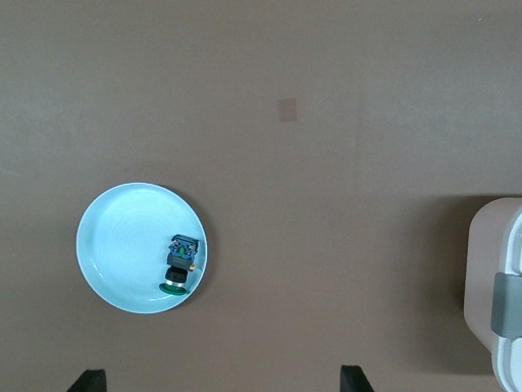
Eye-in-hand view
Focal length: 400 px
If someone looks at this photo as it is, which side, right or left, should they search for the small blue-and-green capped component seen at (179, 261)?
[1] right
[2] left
2
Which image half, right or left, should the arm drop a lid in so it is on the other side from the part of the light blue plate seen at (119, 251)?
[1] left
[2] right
2
